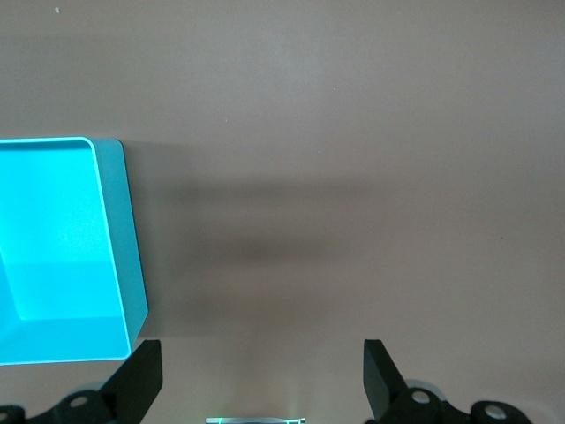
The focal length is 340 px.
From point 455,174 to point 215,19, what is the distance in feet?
1.394

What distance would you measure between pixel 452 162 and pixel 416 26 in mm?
205

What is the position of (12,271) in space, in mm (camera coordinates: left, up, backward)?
(454, -93, -566)

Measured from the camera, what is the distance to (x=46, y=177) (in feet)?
1.714

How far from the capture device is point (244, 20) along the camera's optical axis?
468 mm

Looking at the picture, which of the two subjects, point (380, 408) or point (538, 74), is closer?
point (380, 408)

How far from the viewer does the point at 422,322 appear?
2.026 feet

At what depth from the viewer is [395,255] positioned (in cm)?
57.7

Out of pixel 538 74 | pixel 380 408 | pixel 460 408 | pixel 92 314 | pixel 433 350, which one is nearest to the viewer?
pixel 380 408

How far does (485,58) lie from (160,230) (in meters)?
0.556

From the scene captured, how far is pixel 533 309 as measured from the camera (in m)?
0.618

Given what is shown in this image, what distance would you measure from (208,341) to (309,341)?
18.2 cm

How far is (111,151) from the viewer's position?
0.459 metres

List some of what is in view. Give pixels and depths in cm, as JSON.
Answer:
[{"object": "teal bin", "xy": [120, 239], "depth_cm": 48.1}]

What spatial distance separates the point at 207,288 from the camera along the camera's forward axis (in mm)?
585

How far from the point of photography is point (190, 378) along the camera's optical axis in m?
0.639

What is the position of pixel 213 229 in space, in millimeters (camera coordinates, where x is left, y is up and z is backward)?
(116, -22, -554)

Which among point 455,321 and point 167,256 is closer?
point 167,256
